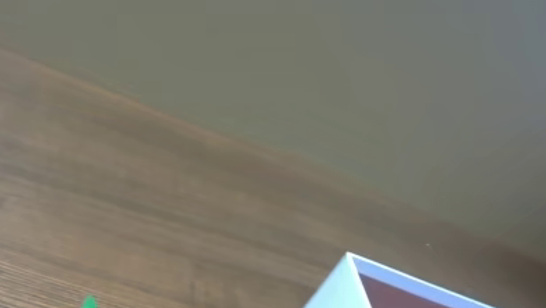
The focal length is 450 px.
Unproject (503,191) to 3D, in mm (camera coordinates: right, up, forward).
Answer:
(351, -59, 750)

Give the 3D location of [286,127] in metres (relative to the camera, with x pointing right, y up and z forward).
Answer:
(0.016, 0.036, 0.643)

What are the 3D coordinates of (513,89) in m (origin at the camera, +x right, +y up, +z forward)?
(0.318, 0.085, 0.661)

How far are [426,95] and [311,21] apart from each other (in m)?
0.194

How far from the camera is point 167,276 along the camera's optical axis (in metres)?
0.349

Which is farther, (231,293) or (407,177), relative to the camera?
(407,177)

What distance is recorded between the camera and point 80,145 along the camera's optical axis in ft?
1.444

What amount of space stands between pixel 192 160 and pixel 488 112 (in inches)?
16.51

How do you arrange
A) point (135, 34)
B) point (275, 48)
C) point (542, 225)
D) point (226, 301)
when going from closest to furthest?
1. point (226, 301)
2. point (135, 34)
3. point (275, 48)
4. point (542, 225)

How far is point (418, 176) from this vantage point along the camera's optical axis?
0.714 meters

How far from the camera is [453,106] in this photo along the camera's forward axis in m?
0.662

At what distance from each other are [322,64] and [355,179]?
0.627 ft

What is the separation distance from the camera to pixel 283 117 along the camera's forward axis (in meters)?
0.635

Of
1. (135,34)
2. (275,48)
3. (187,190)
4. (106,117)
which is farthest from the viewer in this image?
(275,48)

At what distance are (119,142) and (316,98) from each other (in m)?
0.276

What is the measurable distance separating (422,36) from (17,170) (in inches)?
19.58

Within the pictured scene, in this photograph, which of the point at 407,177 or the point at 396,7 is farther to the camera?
the point at 407,177

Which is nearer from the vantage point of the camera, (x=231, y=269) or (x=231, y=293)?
(x=231, y=293)

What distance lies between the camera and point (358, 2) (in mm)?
571

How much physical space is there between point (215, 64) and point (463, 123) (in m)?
0.358

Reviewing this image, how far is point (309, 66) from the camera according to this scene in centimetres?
60.3

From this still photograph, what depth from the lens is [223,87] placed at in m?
0.600

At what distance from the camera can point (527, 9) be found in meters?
0.608
